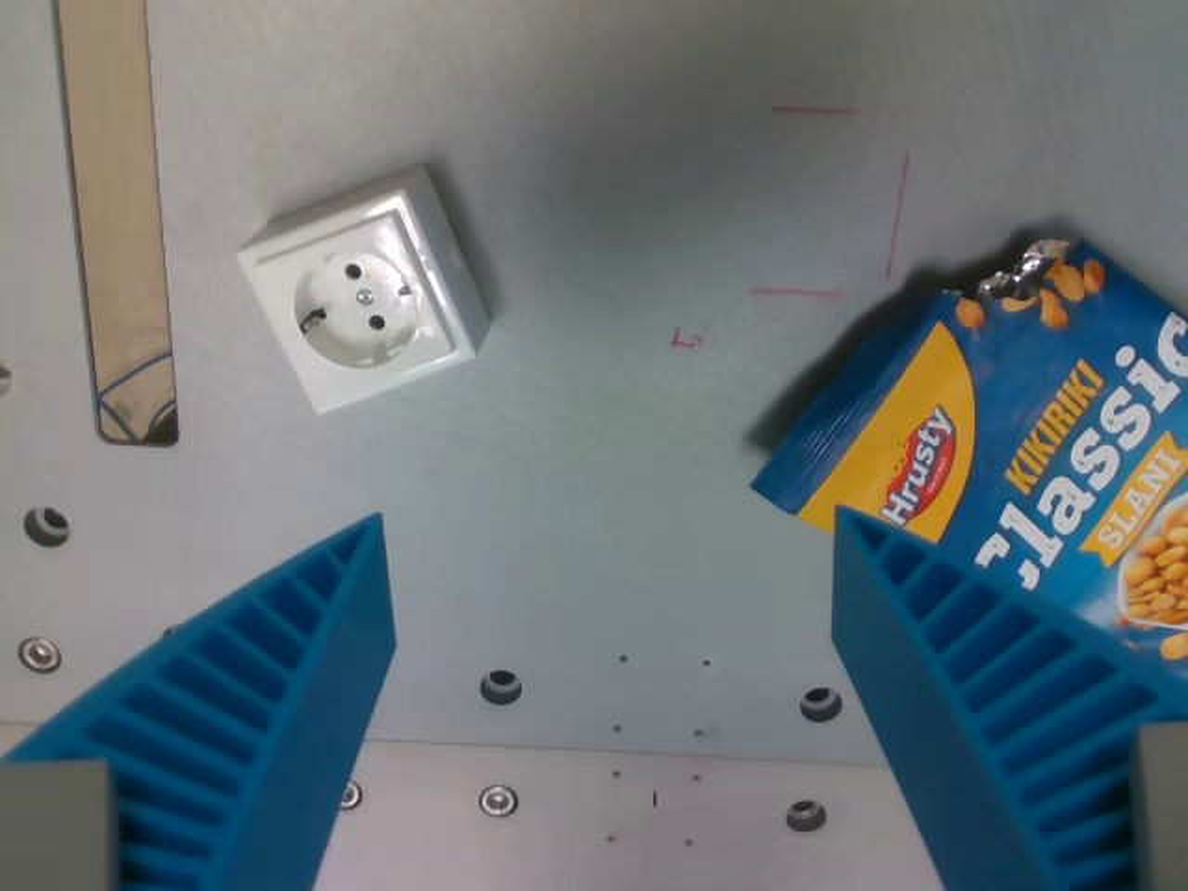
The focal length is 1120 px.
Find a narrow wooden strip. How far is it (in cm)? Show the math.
Pixel: (117, 205)
Endpoints: (76, 225), (161, 219)
Apparent size = √((161 − 76)² + (225 − 219)²) = 85 px
Real size ≈ 3.1 cm
Depth = focal length × real size / apparent size = 1120 × 3.1 / 85 = 40.8 cm
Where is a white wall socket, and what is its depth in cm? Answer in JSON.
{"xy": [364, 288], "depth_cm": 38.6}
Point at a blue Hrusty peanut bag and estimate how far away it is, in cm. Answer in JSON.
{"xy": [1012, 464], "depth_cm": 42.2}
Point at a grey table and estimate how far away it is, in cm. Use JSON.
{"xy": [613, 427], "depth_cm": 45.2}
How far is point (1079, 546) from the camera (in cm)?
44.1
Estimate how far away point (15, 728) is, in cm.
50.8
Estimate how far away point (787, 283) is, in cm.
42.7
